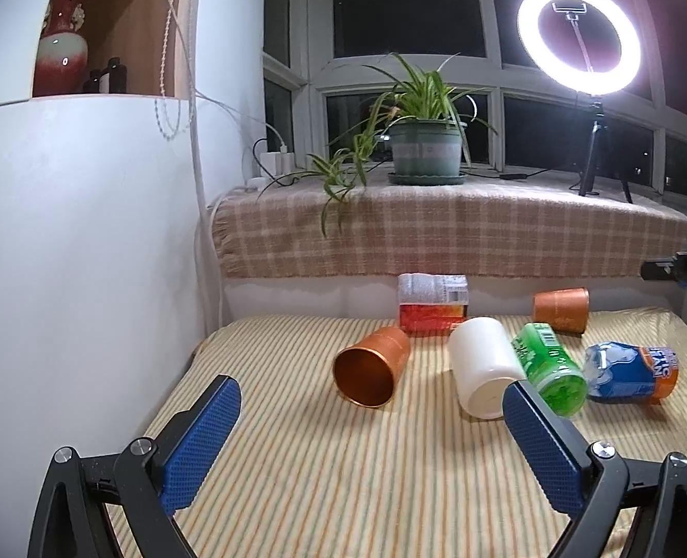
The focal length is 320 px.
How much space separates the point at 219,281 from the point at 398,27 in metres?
1.116

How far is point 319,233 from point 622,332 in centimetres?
51.8

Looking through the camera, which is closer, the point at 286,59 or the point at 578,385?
the point at 578,385

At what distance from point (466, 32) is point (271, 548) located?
1435mm

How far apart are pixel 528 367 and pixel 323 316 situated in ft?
1.142

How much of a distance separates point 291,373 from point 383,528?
230mm

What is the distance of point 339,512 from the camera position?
0.672ft

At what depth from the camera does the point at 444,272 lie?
1.561 ft

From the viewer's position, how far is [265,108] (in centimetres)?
84.2

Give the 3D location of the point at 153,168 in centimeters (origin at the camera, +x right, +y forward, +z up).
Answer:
(-27.8, 38.3, 16.1)

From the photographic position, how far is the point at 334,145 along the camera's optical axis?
1.158 metres

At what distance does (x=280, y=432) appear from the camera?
29.4 centimetres

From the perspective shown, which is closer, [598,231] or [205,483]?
[205,483]

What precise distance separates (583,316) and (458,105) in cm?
98.0

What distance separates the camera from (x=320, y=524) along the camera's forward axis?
0.195 m

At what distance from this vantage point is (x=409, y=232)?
0.463 meters

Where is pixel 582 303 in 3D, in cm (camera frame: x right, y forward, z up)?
(33.7, 35.9, -3.2)

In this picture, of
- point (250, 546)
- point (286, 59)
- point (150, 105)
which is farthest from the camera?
point (286, 59)

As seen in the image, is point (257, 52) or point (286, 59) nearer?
point (257, 52)

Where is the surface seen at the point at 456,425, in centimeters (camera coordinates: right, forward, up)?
(11.0, 27.9, -14.6)

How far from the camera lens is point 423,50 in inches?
37.18

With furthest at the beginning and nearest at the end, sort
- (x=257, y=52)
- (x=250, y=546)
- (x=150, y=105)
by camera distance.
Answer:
(x=257, y=52), (x=150, y=105), (x=250, y=546)

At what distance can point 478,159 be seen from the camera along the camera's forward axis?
1.093m
